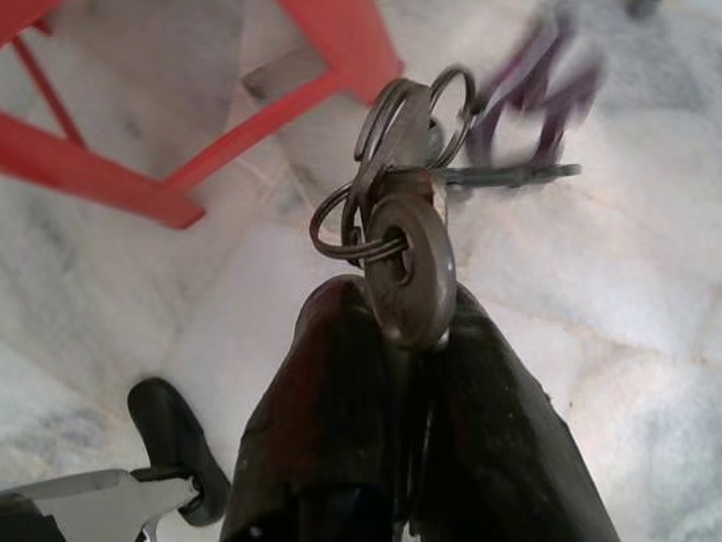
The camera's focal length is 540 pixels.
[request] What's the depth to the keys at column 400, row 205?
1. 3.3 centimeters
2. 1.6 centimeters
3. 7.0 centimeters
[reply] 3. 7.0 centimeters
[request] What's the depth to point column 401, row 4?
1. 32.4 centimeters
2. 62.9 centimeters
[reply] 2. 62.9 centimeters
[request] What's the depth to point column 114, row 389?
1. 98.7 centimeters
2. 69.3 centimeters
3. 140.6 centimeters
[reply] 2. 69.3 centimeters
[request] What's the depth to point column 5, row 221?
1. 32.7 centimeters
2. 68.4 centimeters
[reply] 2. 68.4 centimeters
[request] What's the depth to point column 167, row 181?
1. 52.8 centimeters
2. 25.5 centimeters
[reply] 1. 52.8 centimeters
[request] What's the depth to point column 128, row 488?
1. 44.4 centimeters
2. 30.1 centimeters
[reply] 1. 44.4 centimeters
